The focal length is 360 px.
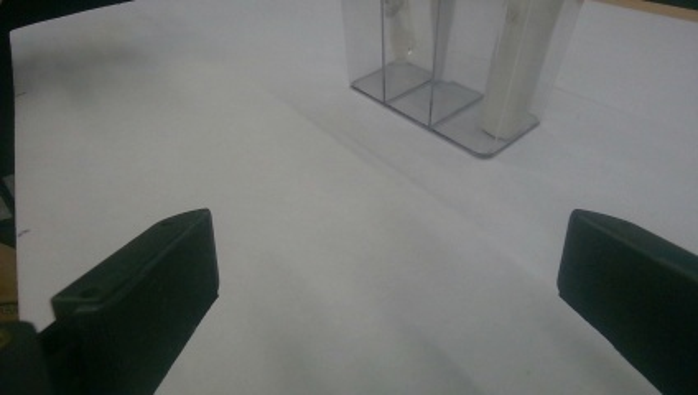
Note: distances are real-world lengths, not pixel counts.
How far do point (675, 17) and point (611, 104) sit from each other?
204 millimetres

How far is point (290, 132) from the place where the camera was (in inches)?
9.21

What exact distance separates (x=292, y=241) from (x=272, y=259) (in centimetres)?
1.3

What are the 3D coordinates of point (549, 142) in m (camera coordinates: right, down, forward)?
(0.117, -0.032, 0.208)

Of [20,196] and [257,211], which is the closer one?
[257,211]

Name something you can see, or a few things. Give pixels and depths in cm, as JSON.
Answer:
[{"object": "organiser", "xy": [445, 91], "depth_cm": 19.5}, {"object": "tube", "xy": [519, 66], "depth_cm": 16.7}]

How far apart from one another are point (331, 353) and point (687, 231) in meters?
0.163

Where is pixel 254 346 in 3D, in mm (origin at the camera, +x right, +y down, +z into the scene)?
(-36, 56, 134)

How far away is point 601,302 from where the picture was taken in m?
0.077

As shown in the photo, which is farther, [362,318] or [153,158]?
[153,158]

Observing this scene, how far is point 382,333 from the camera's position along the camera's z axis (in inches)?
5.30

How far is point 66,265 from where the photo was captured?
0.552 ft

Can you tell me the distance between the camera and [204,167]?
0.215 metres

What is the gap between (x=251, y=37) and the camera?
362mm

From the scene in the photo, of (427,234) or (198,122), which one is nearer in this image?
(427,234)

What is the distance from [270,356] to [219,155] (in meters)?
0.134

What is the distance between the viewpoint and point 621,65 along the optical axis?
0.268 metres

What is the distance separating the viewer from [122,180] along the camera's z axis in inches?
8.32
